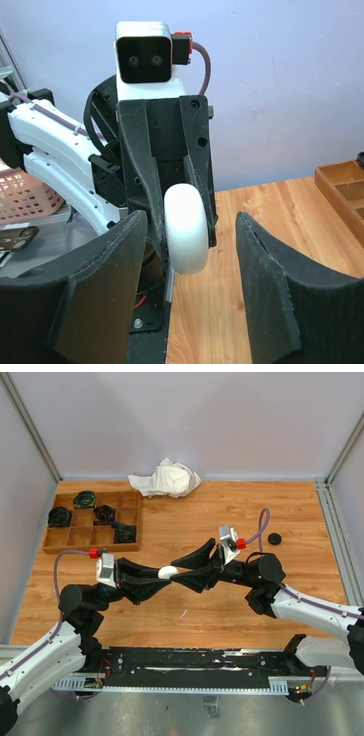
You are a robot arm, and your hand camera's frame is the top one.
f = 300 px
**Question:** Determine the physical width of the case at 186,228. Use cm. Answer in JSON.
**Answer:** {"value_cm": 2.0}

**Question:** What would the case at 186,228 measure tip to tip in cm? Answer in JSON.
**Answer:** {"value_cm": 4.6}

